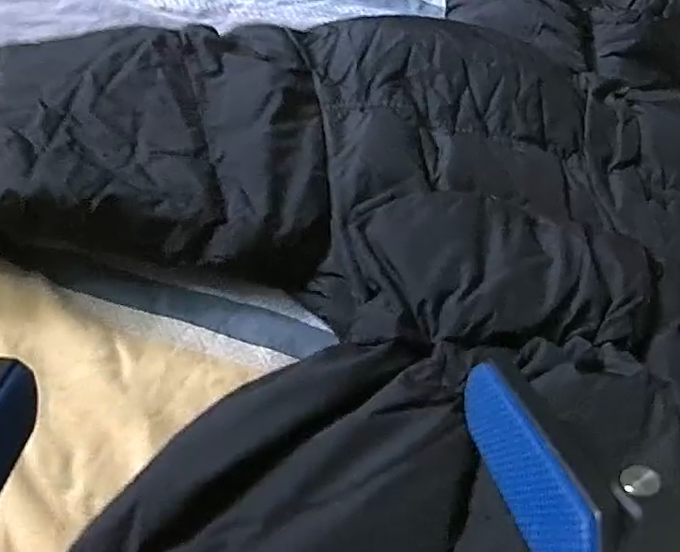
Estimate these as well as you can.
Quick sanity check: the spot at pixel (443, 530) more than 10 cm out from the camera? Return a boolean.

true

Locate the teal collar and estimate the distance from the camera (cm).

This image doesn't seem to have a teal collar in it.

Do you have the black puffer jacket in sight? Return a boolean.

true

